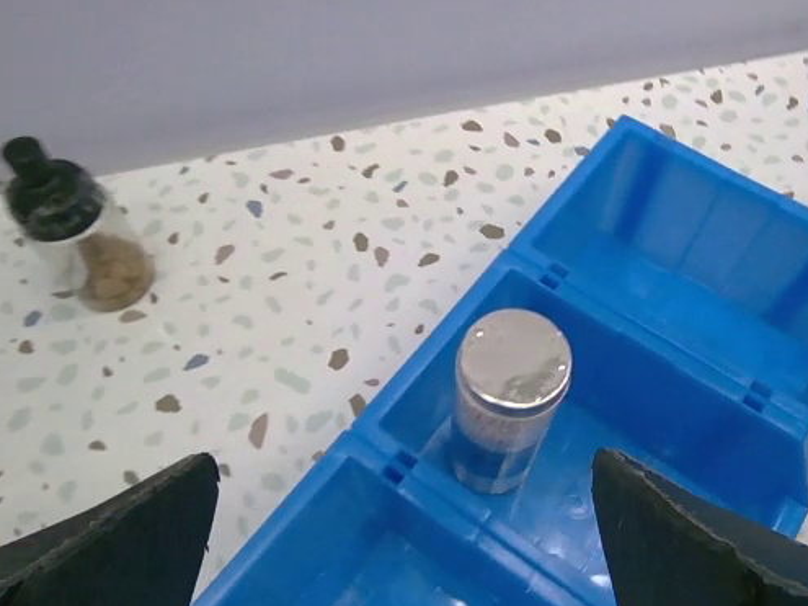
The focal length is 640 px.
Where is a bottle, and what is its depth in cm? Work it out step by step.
Pixel: (74, 224)
Edges: (16, 138), (127, 306)
Apparent span = √((127 - 16)² + (306 - 138)²) = 201 px
Actual span ≈ 14.3 cm
Distance from the camera = focal length × actual span / apparent span = 640 × 14.3 / 201 = 45.5 cm
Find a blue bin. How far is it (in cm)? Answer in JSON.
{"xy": [404, 605], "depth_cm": 40.5}
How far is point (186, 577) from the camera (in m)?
0.128
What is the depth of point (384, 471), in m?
0.335
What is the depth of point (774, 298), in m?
0.480
